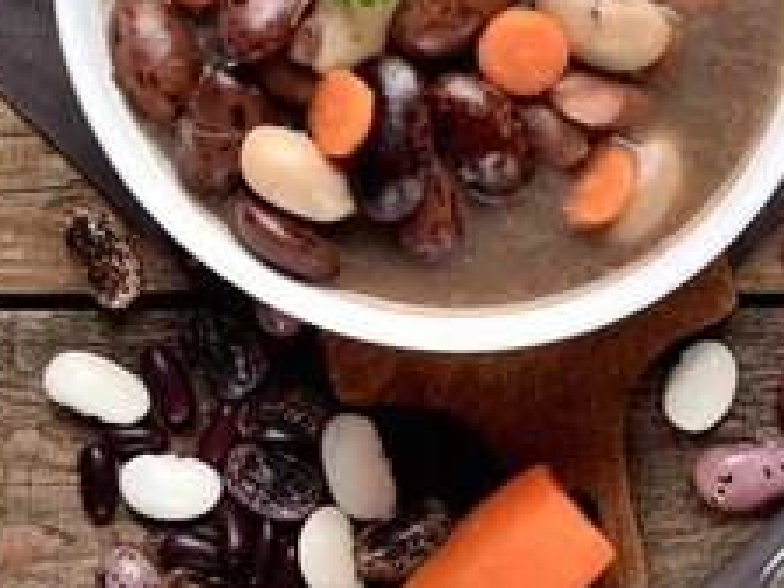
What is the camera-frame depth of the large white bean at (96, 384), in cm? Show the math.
Edge pixels: (46, 365), (149, 415)
Physical span across the line of sight ≈ 2.6 cm
Span in pixels = √((149 - 46)² + (415 - 365)²) = 114 px
Focal length ≈ 3470 px
Distance from the camera = focal length × physical span / span in pixels = 3470 × 2.6 / 114 = 79.1 cm
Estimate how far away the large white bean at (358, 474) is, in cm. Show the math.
Edge pixels: (342, 412), (370, 523)
Physical span across the line of sight ≈ 2.6 cm
Span in pixels = √((370 - 342)² + (523 - 412)²) = 114 px
Distance from the camera = focal length × physical span / span in pixels = 3470 × 2.6 / 114 = 79.1 cm
